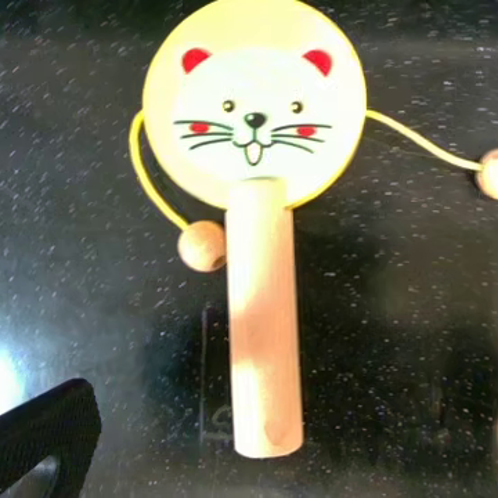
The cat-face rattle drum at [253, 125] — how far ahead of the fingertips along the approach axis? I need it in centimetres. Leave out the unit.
3.6
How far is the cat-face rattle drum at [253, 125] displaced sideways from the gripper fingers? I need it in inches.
0.7 left
